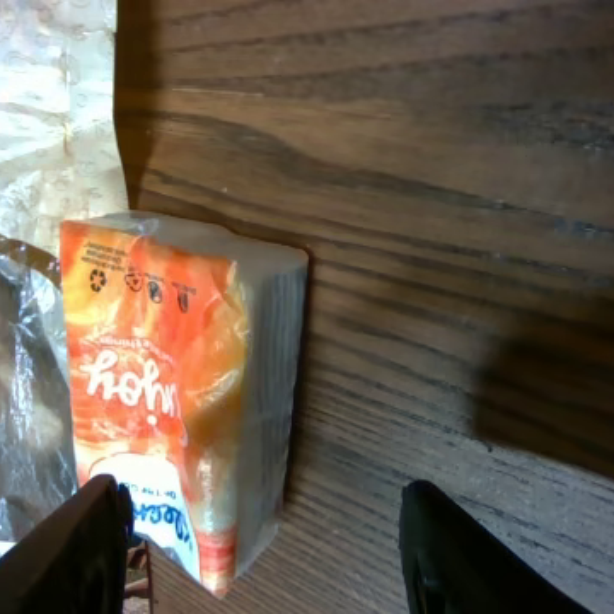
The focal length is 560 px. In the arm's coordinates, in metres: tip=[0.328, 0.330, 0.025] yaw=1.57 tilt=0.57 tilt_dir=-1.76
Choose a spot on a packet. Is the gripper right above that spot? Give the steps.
Packet: at (185, 292)
Where the gripper would land: (354, 425)
Offset right in the image ≈ -0.024 m
Offset up in the image ≈ 0.033 m
Image right, in the arm's axes = (cos(yaw), sin(yaw)) = (cos(1.57), sin(1.57)) = (0.001, 1.000)
Image up, in the arm's axes = (-sin(yaw), cos(yaw)) = (-1.000, 0.001)
Move = offset right × image right + offset up × image up = -0.024 × (0.001, 1.000) + 0.033 × (-1.000, 0.001) = (-0.033, -0.024) m
Goal = tip + move = (0.328, 0.330) + (-0.033, -0.024) = (0.295, 0.306) m
Distance to move = √((-0.033)² + (-0.024)²) = 0.041 m
Lined up (within 0.02 m)? 0.041 ≥ 0.02, so no
